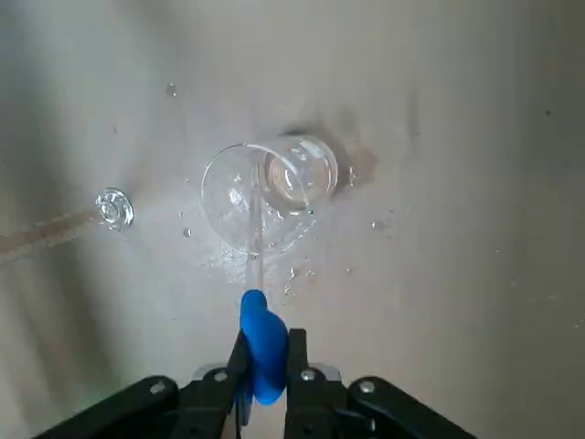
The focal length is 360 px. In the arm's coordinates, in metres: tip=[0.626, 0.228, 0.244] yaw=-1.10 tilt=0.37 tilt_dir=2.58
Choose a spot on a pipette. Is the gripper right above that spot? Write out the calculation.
Pipette: pixel (260, 315)
Where the gripper would land: (359, 207)
Error right in the picture ≈ 0.000 m
Error up in the picture ≈ 0.021 m, ignoring height (the point only appears below the landing spot because of the viewpoint)
Picture right, in the arm's axes = (cos(yaw), sin(yaw)) = (cos(-1.10), sin(-1.10)) = (0.454, -0.891)
Picture up, in the arm's axes = (-sin(yaw), cos(yaw)) = (0.891, 0.454)
Move = error right · picture right + error up · picture up = 0.000 · (0.454, -0.891) + 0.021 · (0.891, 0.454) = (0.019, 0.010) m
New position = tip + move = (0.626, 0.228) + (0.019, 0.010) = (0.645, 0.238) m
Distance to move = √(0.019² + 0.010²) = 0.021 m
Lined up (within 0.02 m)? 0.021 ≥ 0.02, so no
